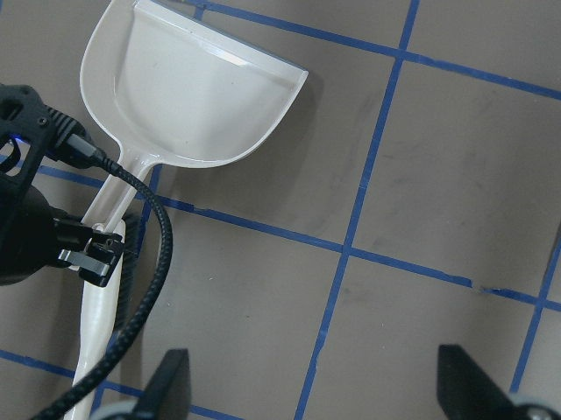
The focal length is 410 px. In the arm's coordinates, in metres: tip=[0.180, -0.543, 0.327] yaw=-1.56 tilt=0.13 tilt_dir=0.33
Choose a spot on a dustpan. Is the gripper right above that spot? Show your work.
Dustpan: pixel (186, 96)
Where the gripper would land: (304, 265)
Gap right in the image ≈ -0.137 m
Gap up in the image ≈ 0.202 m
Image right, in the arm's axes = (cos(yaw), sin(yaw)) = (cos(-1.56), sin(-1.56)) = (0.011, -1.000)
Image up, in the arm's axes = (-sin(yaw), cos(yaw)) = (1.000, 0.011)
Move = gap right × image right + gap up × image up = -0.137 × (0.011, -1.000) + 0.202 × (1.000, 0.011) = (0.200, 0.139) m
Goal = tip + move = (0.180, -0.543) + (0.200, 0.139) = (0.380, -0.404) m
Length of the move = √(0.200² + 0.139²) = 0.244 m
Lined up (within 0.02 m)? 0.244 ≥ 0.02, so no
